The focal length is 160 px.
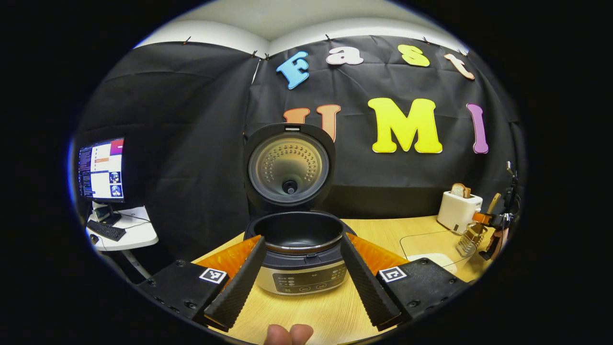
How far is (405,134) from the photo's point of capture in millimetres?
547

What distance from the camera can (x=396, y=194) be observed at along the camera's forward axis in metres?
0.593

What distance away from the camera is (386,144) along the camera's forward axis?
23.36 inches

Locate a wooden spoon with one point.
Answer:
(493,201)

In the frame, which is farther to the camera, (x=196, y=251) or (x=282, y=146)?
(x=196, y=251)

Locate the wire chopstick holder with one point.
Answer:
(472,237)

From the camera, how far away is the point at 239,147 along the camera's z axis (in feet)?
2.781

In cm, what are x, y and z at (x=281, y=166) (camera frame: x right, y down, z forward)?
(-5.2, -2.3, 34.6)

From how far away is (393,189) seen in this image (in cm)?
59.4

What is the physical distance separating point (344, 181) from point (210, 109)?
0.857 metres

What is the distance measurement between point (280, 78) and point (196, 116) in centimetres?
59.3

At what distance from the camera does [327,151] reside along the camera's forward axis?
342 millimetres

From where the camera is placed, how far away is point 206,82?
626 mm

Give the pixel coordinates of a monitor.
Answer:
(101, 168)

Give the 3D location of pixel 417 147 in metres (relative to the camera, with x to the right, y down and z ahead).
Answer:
(0.493, -0.137, 0.529)

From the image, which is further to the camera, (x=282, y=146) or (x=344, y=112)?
(x=344, y=112)

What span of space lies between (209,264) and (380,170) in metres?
0.675

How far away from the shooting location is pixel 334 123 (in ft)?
2.269

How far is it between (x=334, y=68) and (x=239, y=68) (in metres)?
0.670

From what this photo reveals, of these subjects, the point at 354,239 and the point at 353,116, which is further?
the point at 353,116

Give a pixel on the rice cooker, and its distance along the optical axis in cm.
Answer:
(300, 269), 16.9 cm
